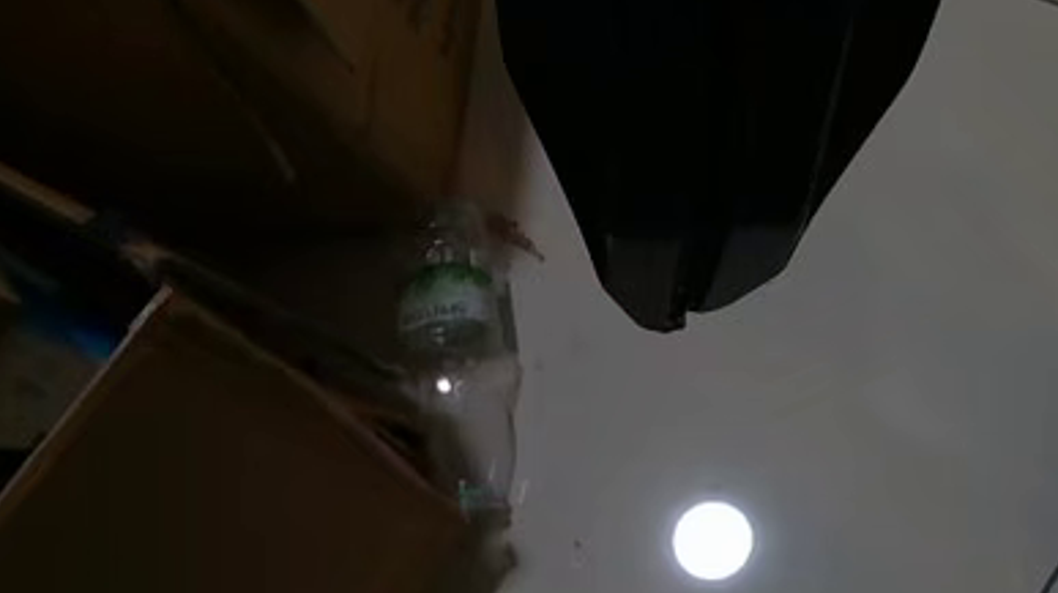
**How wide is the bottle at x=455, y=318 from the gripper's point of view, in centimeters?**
6.7 centimeters

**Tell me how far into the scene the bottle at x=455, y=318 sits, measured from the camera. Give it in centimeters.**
67.9 centimeters

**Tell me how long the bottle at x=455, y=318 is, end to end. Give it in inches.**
7.9 inches

